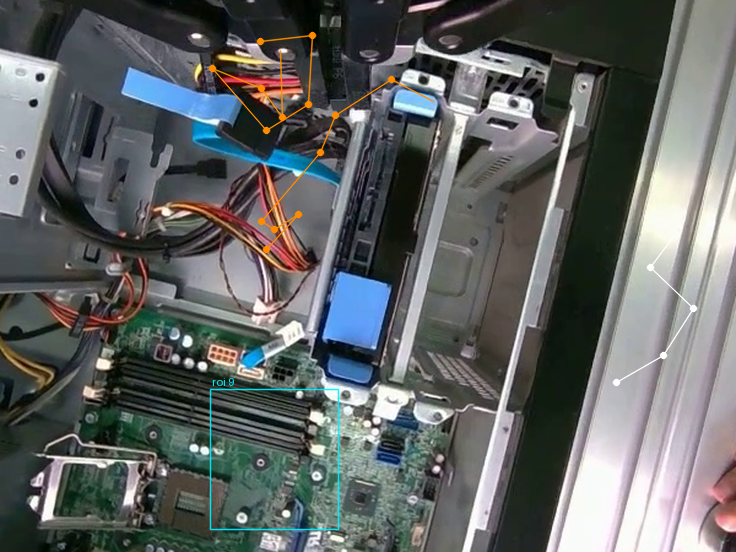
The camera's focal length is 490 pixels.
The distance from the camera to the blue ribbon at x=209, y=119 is 135 mm.
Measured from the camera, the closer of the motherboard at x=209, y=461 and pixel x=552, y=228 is pixel x=552, y=228.
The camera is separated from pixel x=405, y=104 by 183 mm.
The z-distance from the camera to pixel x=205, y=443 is 326 mm.
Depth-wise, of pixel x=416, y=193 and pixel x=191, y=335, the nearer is pixel x=416, y=193.
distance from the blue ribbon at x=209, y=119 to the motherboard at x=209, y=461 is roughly 266 mm
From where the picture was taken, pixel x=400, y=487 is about 328 mm away.
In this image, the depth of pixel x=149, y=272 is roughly 343 mm.
